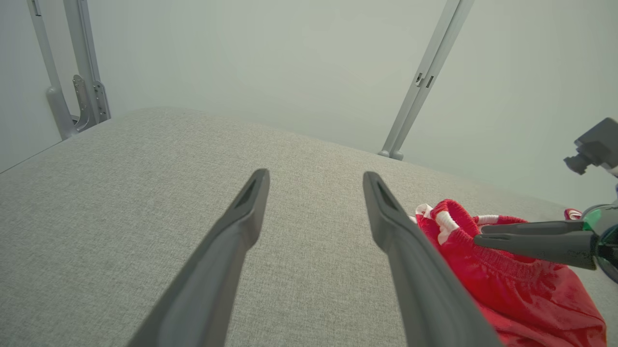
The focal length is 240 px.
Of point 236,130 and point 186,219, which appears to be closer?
point 186,219

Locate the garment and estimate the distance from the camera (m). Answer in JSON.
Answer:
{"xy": [521, 299], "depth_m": 0.196}

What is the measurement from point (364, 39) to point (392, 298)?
60.8 cm

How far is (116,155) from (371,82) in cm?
60.8

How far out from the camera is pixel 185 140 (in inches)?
13.55

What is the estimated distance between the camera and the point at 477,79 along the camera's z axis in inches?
25.87

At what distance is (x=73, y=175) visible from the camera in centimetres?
25.1

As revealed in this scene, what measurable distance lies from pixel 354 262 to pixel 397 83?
0.583 m

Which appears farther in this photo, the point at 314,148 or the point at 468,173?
the point at 468,173

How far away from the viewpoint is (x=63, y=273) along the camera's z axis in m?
0.171

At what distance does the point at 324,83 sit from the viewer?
678mm

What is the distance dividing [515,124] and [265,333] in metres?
0.905

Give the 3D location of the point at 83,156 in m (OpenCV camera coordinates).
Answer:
(-0.278, -0.011, 0.280)

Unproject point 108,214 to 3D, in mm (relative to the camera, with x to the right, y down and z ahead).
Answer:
(-191, 47, 218)

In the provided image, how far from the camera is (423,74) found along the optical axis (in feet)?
2.145

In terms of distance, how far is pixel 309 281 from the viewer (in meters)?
0.208

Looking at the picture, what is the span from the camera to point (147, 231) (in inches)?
8.36

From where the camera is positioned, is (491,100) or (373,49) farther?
(491,100)
